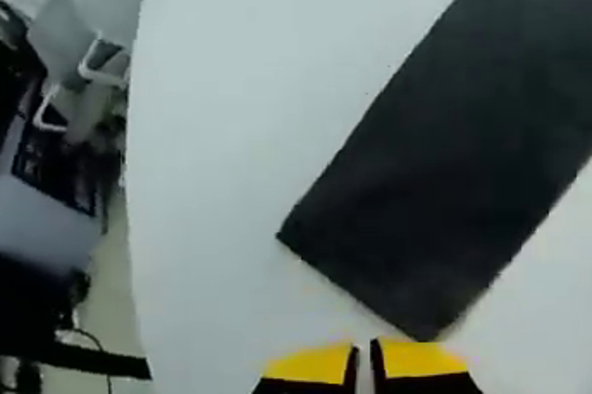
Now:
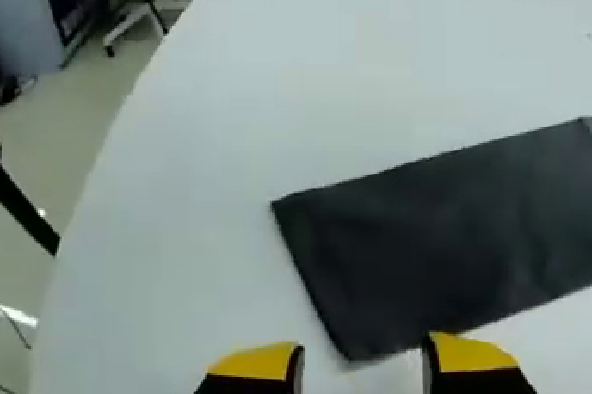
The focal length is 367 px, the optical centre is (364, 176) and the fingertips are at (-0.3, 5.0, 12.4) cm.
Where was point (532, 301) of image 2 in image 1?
[585, 152]
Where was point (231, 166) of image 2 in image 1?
[232, 224]
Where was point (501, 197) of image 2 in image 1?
[484, 67]
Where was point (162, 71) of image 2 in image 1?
[141, 187]
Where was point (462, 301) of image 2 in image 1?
[513, 211]
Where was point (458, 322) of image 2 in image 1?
[518, 234]
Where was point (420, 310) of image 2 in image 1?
[472, 244]
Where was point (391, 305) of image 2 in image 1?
[440, 259]
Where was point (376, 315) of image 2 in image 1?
[429, 279]
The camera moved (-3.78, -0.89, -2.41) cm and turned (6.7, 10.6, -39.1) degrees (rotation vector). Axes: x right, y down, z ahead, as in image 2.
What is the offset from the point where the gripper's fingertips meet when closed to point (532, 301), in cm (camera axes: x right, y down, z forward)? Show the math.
Same point in image 1: (585, 152)
Lens distortion: large, but it has little effect on this depth
Corrected for the turn = (585, 152) rotated by (-6.7, -10.6, 39.1) degrees = (464, 306)
Parallax in x = 464 - 532 = -68 px
Pixels from centre = 464 - 364 = 100 px
Depth = (focal length * move right - pixels from centre * move ahead) / parallax = (367 * (-3.78) - 100 * (-2.41)) / (-68) = (-1387.26 - (-241)) / (-68) = -1146.26 / (-68) = 16.9 cm
Right of the camera: about 8.8 cm
Down from the camera: about 6.5 cm
From the fingertips = (right, down, depth) - fingertips = (8.8, 6.5, 16.9) - (-0.3, 5.0, 12.4) = (9.1, 1.5, 4.5) cm
If I closed now, would that point be between the fingertips? no
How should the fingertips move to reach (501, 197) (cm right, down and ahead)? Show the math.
Same point in image 1: (484, 67)
Lens distortion: small
Corrected for the turn = (484, 67) rotated by (-6.7, -10.6, 39.1) degrees = (441, 185)
Parallax in x = 441 - 501 = -60 px
Pixels from centre = 441 - 364 = 77 px
Depth = (focal length * move right - pixels from centre * move ahead) / parallax = (367 * (-3.78) - 77 * (-2.41)) / (-60) = (-1387.26 - (-185.57)) / (-60) = -1201.69 / (-60) = 20.0 cm
Right of the camera: about 7.9 cm
Down from the camera: about 1.2 cm
From the fingertips = (right, down, depth) - fingertips = (7.9, 1.2, 20.0) - (-0.3, 5.0, 12.4) = (8.2, -3.8, 7.6) cm
If I closed now, would that point be between the fingertips? no
